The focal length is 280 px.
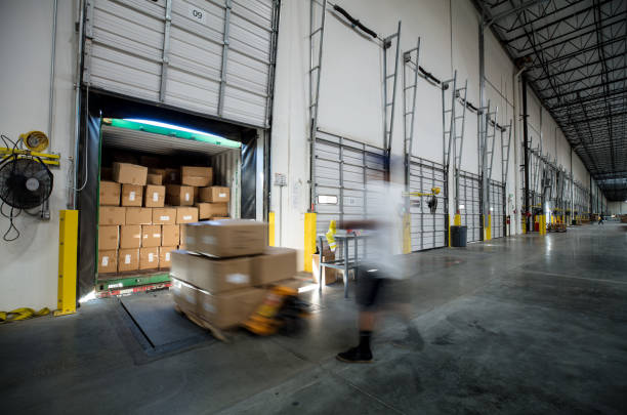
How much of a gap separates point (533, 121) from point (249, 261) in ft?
86.2

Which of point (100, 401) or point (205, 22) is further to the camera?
point (205, 22)

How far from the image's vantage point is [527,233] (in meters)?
19.1

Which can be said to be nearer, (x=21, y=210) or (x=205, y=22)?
(x=21, y=210)

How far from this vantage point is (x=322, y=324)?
120 inches

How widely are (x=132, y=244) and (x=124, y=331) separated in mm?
2007

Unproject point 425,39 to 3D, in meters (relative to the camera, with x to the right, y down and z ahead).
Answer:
(3.90, -5.85, 9.71)

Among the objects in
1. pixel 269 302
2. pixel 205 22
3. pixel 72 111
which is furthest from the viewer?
pixel 205 22

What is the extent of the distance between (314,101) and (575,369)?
5645 millimetres

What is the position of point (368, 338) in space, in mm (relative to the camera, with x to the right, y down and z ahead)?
(456, 1091, 2320)

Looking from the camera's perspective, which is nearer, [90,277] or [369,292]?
[369,292]

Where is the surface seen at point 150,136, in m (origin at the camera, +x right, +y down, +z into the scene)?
(-2.85, -1.23, 4.87)

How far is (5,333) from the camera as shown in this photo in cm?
272

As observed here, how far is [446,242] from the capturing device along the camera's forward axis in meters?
10.6

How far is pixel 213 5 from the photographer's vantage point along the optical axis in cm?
442

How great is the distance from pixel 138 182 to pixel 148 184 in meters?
0.26

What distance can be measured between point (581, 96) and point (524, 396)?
3018 cm

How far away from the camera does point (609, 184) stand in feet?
187

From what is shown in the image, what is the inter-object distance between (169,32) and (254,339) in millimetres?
4320

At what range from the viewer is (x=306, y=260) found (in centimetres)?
570

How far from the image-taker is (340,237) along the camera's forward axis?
4.29 m

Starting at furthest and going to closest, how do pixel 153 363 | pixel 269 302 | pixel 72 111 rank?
pixel 72 111 > pixel 269 302 > pixel 153 363

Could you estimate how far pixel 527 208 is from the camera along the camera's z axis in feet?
57.7
